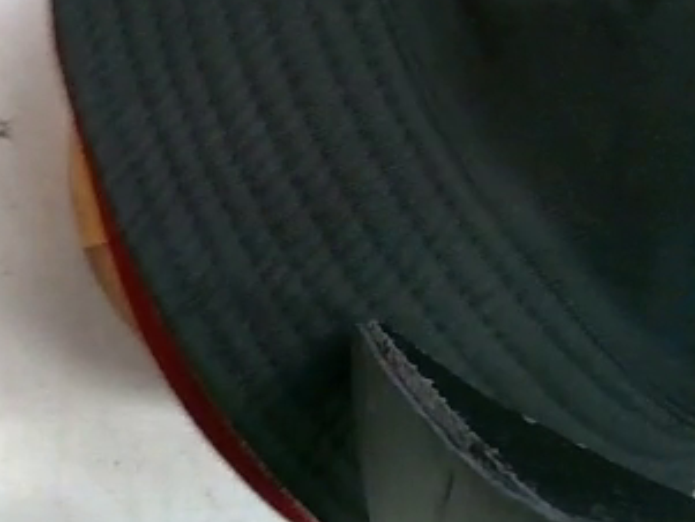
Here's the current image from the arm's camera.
<question>Give the 3D distance separating the spot at pixel (645,285) and the spot at pixel (24,160). Measure in metres.</question>
<answer>The real-world distance between the spot at pixel (645,285) and the spot at pixel (24,160) is approximately 0.195 meters.</answer>
<question>How much is the distance from the spot at pixel (359,308) to the spot at pixel (162,513)? Measure in metres.</question>
<answer>A string stretched from the spot at pixel (359,308) to the spot at pixel (162,513) would measure 0.172 meters.</answer>
<question>Tell me the distance between the spot at pixel (335,174) and the spot at pixel (289,72). Measure in metres.</question>
<answer>The distance of the spot at pixel (335,174) from the spot at pixel (289,72) is about 0.020 meters.</answer>
<question>In this image, which is closer: the spot at pixel (289,72) or the spot at pixel (24,160)?</question>
<answer>Of the two, the spot at pixel (289,72) and the spot at pixel (24,160), the one nearest the camera is the spot at pixel (289,72).</answer>
<question>Check if the spot at pixel (359,308) is closer to camera than the spot at pixel (162,513).</question>
<answer>Yes</answer>
